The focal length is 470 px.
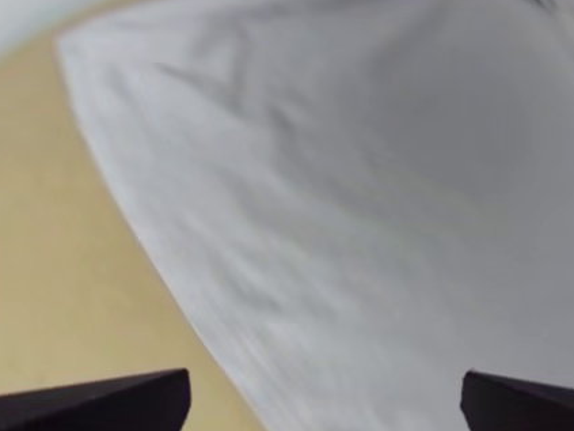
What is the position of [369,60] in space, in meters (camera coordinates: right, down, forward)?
(0.064, -0.125, 0.359)

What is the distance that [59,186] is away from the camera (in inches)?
12.89

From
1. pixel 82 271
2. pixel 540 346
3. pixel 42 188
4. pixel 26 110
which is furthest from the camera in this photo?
pixel 26 110

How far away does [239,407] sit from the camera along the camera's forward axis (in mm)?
250

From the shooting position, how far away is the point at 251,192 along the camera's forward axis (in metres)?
0.311

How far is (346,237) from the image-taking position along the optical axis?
29.1 centimetres

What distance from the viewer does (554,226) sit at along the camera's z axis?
0.285 m

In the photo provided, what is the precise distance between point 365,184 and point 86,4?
0.342 meters

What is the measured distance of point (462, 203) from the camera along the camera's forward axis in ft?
0.972

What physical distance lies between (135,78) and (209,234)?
16.5cm

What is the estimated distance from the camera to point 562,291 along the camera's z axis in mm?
264

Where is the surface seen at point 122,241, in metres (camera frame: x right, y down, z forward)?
(-0.110, 0.016, 0.302)

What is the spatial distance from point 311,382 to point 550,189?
213 millimetres

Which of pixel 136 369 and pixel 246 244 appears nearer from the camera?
pixel 136 369

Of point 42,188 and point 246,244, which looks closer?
point 246,244

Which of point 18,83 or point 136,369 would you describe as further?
point 18,83

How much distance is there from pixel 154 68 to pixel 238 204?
156mm

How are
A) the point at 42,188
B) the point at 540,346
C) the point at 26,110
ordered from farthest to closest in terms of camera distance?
the point at 26,110
the point at 42,188
the point at 540,346

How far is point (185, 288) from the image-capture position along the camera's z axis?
284mm

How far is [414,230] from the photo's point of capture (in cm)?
29.0

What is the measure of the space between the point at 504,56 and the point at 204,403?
35.5 centimetres

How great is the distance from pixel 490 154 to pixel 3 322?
367 mm

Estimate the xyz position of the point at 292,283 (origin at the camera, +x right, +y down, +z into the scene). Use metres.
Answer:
(0.003, 0.041, 0.281)
